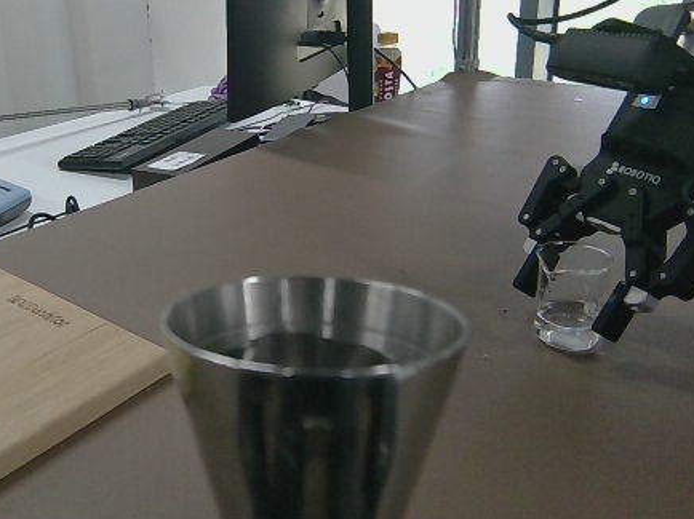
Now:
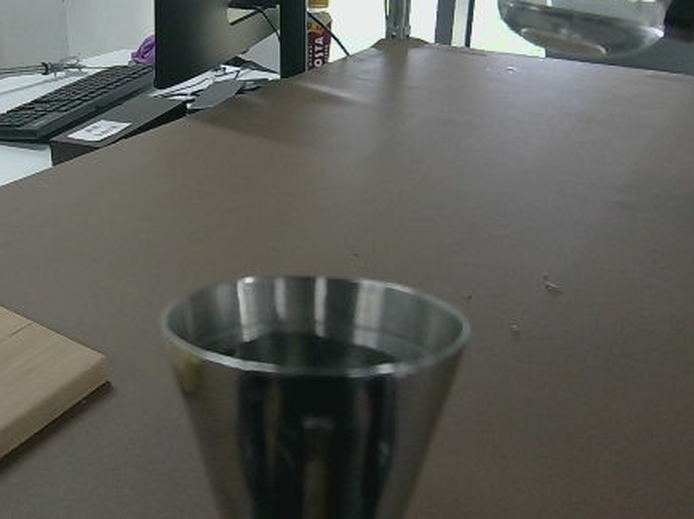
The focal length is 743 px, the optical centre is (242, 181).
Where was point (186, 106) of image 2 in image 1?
[258, 138]
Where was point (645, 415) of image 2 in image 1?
[662, 418]
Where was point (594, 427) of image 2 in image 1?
[611, 425]
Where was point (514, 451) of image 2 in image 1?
[531, 443]
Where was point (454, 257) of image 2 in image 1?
[498, 275]
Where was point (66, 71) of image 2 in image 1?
[150, 106]
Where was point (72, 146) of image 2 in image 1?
[151, 174]
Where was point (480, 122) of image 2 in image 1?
[540, 151]
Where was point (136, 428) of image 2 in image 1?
hidden
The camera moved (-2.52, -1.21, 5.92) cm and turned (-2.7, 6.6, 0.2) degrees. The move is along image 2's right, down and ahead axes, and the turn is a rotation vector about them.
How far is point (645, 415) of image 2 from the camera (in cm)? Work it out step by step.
Same point in image 1: (662, 418)
Lens distortion: small
Without the rotation = (662, 418) rotated by (2.7, -6.6, -0.2) degrees = (552, 367)
Shift in x = 552 − 645 = -93 px
Pixels from centre = 552 − 242 = 310 px
Depth = (focal length × move right − pixels from centre × move ahead) / shift = (743 × (-2.52) − 310 × 5.92) / (-93) = (-1872.36 − 1835.2) / (-93) = -3707.56 / (-93) = 39.9 cm
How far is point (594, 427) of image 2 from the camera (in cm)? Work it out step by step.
Same point in image 1: (611, 425)
Lens distortion: small
Without the rotation = (611, 425) rotated by (2.7, -6.6, -0.2) degrees = (506, 375)
Shift in x = 506 − 594 = -88 px
Pixels from centre = 506 − 242 = 264 px
Depth = (focal length × move right − pixels from centre × move ahead) / shift = (743 × (-2.52) − 264 × 5.92) / (-88) = (-1872.36 − 1562.88) / (-88) = -3435.24 / (-88) = 39.0 cm
